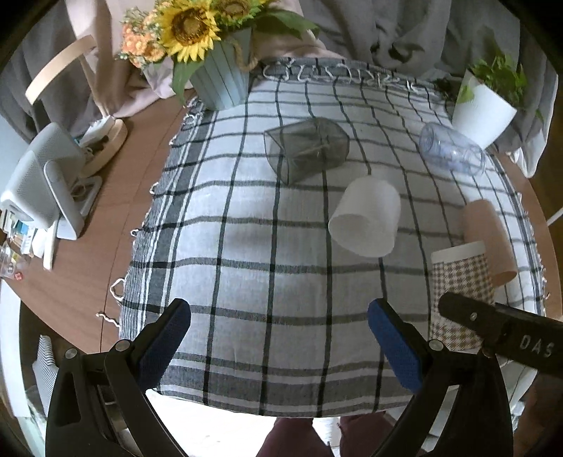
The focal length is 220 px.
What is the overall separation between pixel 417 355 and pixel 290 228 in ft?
0.64

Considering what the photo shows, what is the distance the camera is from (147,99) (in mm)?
417

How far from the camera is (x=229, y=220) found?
25.0 cm

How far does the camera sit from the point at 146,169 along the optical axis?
0.31 metres

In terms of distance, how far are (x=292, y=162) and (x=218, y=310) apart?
18.4 cm

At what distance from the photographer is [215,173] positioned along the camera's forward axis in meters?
0.28

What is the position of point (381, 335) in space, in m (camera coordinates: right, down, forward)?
(0.049, 0.046, 0.088)

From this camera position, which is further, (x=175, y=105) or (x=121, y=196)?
(x=175, y=105)

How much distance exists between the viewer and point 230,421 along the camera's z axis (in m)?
0.16

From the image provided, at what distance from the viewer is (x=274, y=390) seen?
171 millimetres

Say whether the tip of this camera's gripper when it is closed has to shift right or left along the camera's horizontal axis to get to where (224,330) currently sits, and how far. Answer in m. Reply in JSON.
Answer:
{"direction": "left", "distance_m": 0.054}

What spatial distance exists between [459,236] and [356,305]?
0.607ft

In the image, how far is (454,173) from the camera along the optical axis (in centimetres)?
26.6

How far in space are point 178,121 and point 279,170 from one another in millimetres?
283

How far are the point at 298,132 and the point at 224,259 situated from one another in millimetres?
169

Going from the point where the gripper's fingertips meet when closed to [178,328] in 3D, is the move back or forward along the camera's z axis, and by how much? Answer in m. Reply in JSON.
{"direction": "back", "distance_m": 0.040}

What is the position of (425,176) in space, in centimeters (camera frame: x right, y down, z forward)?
(22.3, -9.5, 26.4)

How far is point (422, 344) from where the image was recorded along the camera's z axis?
2.48 inches

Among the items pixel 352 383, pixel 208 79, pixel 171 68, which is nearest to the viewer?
pixel 352 383

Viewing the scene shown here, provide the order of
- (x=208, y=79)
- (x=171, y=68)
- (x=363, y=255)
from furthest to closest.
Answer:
(x=171, y=68), (x=208, y=79), (x=363, y=255)

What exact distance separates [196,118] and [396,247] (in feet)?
1.33

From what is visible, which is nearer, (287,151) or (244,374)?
(244,374)

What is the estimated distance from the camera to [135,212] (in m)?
0.28

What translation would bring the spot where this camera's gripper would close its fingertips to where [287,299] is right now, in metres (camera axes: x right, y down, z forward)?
(0.009, 0.026, 0.079)

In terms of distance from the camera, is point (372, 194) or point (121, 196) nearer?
point (372, 194)

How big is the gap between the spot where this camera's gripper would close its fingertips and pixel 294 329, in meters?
0.09

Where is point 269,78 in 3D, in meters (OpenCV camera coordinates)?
(-0.022, -0.366, 0.393)
